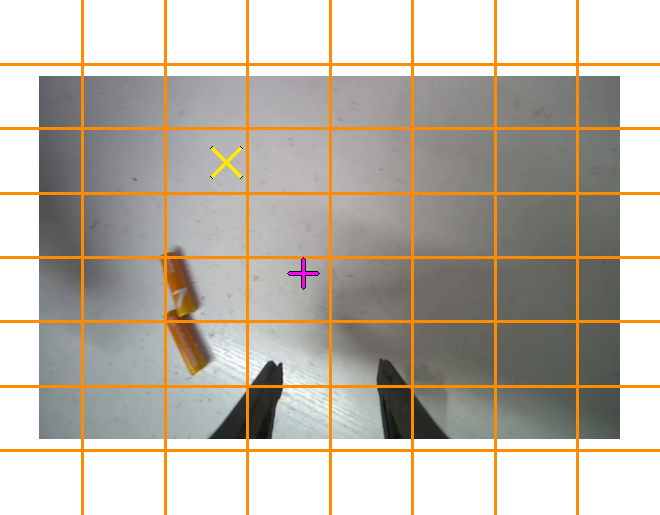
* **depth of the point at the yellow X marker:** 15.2 cm
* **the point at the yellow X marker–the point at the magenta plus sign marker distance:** 9.7 cm
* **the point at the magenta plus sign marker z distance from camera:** 14.1 cm
